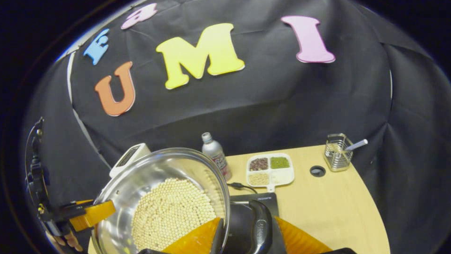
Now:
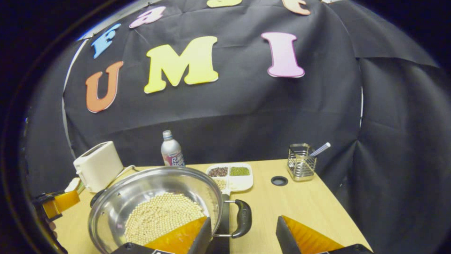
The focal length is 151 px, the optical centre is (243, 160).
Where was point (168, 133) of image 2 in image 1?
[207, 136]
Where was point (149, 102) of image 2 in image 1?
[174, 98]
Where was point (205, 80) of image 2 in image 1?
[231, 69]
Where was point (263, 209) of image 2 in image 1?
[305, 202]
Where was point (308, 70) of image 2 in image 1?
[338, 55]
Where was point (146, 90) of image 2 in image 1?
[168, 86]
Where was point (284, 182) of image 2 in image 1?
[322, 171]
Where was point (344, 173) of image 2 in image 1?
[374, 153]
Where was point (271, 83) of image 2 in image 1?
[301, 68]
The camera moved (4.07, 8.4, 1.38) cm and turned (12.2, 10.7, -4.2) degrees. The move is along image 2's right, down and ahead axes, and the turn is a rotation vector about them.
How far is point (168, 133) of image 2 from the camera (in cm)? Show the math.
In image 1: (207, 136)
Lens distortion: too large to triangulate
Estimated depth ≈ 39.8 cm
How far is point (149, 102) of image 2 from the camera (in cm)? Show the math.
In image 1: (174, 98)
Lens distortion: too large to triangulate
Estimated depth ≈ 54.9 cm
